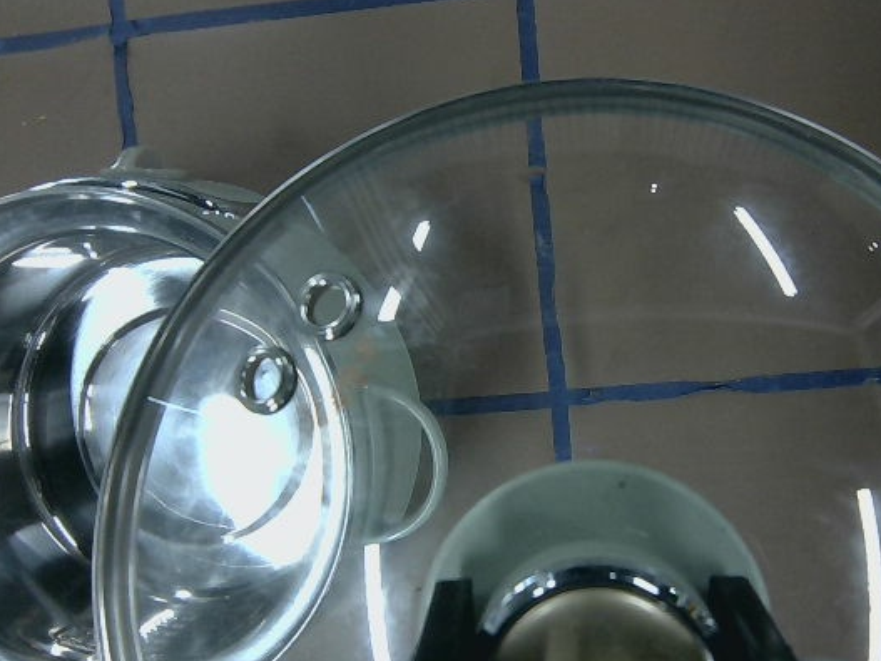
Query: What is the remaining forward travel for the fingers to reach the lid near 671,283? In millimetres, please. Return JSON.
Result: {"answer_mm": 288}
Query: Sideways adjustment for the lid near 671,283? In millimetres, please. Return JSON. Use signs: + is left.
Result: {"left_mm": -66}
Query: I want to point straight at the lid near 671,283. In my camera view, up or down? Return JSON.
Result: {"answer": "up"}
